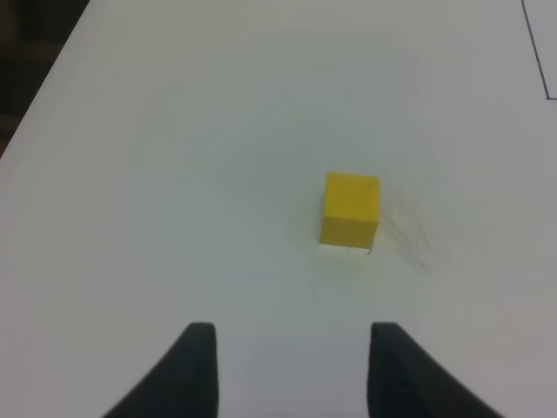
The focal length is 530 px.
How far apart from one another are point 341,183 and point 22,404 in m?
0.238

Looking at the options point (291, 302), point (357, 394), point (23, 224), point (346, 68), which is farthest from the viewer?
point (346, 68)

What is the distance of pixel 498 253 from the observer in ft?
1.205

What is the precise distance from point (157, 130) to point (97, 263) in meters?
0.126

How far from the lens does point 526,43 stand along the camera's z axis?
49.1 centimetres

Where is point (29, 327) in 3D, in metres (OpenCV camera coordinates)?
(-0.159, 0.078, 0.342)

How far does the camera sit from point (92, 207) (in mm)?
394

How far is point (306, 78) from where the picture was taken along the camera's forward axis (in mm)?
468

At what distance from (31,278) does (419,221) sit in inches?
10.70

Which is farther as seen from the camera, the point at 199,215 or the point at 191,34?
the point at 191,34

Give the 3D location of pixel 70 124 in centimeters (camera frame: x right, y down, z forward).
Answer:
(-17.1, -6.7, 44.1)

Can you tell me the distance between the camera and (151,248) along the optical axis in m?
0.373

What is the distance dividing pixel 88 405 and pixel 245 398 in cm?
9.2

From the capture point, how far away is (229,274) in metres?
0.360

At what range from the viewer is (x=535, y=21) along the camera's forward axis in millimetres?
514

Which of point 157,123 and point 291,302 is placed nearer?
point 291,302

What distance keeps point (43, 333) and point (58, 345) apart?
13 mm

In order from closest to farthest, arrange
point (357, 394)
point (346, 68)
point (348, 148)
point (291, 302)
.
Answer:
point (357, 394), point (291, 302), point (348, 148), point (346, 68)

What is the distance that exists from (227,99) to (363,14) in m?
0.171

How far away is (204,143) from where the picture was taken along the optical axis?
0.427 m

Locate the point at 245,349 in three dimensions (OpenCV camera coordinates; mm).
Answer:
(-20, 89, 331)

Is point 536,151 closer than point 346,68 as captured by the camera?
Yes

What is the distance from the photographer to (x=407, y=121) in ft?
1.437
